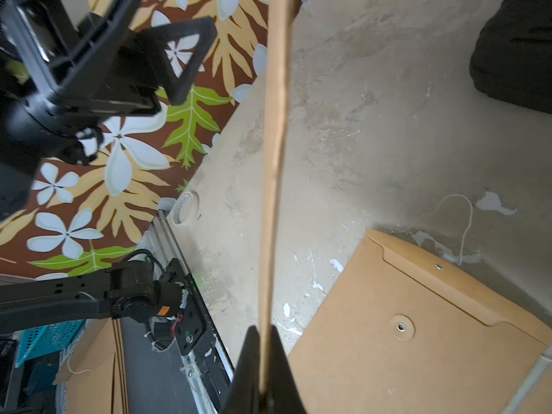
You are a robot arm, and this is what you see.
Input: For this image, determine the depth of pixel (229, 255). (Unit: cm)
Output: The camera is 46.4 centimeters from pixel (229, 255).
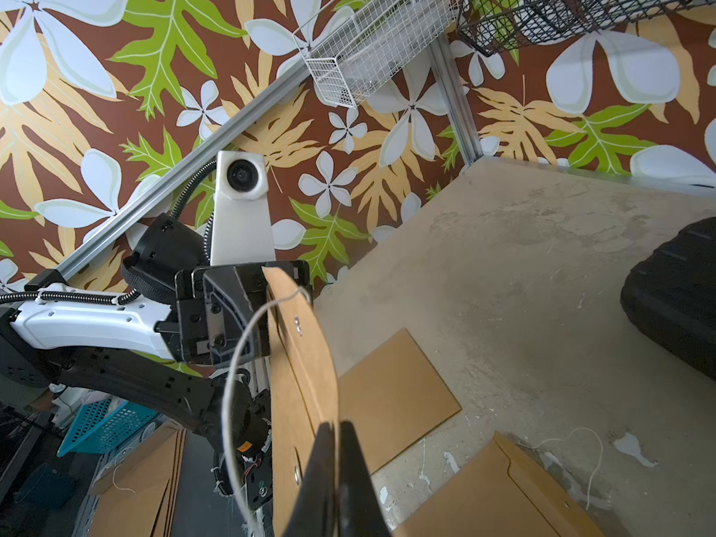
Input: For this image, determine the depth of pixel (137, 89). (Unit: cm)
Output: The camera is 51.6 centimeters from pixel (137, 89).
